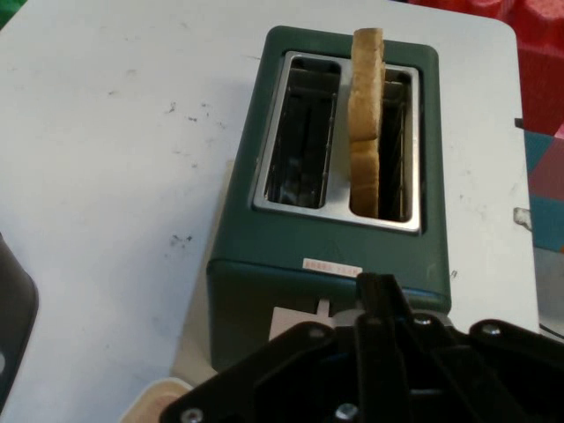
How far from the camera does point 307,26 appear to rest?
2.159 feet

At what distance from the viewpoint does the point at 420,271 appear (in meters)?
0.273

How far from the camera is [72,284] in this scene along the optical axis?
42.9 centimetres

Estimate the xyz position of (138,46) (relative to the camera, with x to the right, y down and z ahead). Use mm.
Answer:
(-164, -189, 614)

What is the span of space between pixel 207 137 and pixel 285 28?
17.3cm

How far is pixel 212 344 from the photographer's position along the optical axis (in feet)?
1.133

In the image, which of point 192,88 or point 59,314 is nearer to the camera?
point 59,314

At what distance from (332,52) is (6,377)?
1.057 ft

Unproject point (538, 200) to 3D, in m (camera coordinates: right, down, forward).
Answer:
(0.500, -0.020, 1.051)

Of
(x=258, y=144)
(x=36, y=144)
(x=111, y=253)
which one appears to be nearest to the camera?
(x=258, y=144)

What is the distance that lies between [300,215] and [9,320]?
0.761 feet

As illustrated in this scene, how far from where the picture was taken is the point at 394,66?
0.370 m

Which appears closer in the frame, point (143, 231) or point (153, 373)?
point (153, 373)

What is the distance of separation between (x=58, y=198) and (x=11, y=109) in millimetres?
132

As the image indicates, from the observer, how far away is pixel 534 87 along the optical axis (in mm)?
867

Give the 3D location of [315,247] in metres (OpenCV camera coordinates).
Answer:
(0.017, 0.019, 0.278)

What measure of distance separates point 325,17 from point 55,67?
32.6 centimetres

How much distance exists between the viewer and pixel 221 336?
0.331 m

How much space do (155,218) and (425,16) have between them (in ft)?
1.464

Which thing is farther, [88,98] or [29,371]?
[88,98]

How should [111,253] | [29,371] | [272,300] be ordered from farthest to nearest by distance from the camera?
1. [111,253]
2. [29,371]
3. [272,300]

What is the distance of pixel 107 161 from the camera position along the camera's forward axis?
50.8 cm

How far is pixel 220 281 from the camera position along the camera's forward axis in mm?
277
